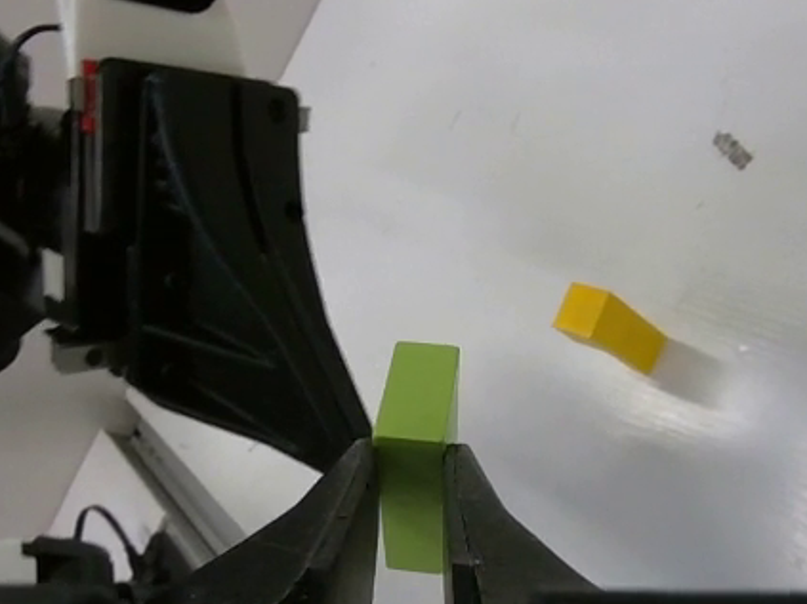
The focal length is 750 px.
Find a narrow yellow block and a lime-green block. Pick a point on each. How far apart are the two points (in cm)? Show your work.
Narrow yellow block: at (596, 317), depth ≈ 36.0 cm
Lime-green block: at (416, 418), depth ≈ 14.0 cm
Gap across the image ≈ 8.6 cm
Depth gap = 36.0 − 14.0 = 22.0 cm
Total distance = √(gap across the image² + depth gap²) = √(8.6² + 22.0²) = 23.6 cm
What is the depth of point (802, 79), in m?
0.409
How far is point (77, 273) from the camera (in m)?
0.228
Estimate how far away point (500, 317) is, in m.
0.498
